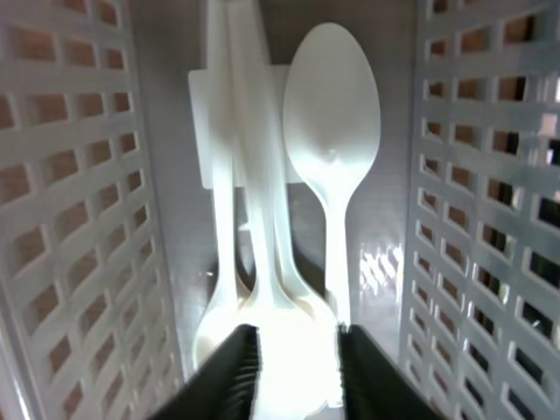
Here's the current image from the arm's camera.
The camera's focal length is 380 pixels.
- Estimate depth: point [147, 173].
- Around 15.2 centimeters
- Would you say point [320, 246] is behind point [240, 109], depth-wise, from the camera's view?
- Yes
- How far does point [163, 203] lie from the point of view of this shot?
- Around 15.8 centimeters
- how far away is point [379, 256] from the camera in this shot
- Around 16.9 centimeters
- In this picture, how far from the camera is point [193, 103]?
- Around 14.6 centimeters
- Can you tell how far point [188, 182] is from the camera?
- Around 15.5 centimeters
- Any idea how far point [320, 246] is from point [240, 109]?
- Around 6.7 centimeters
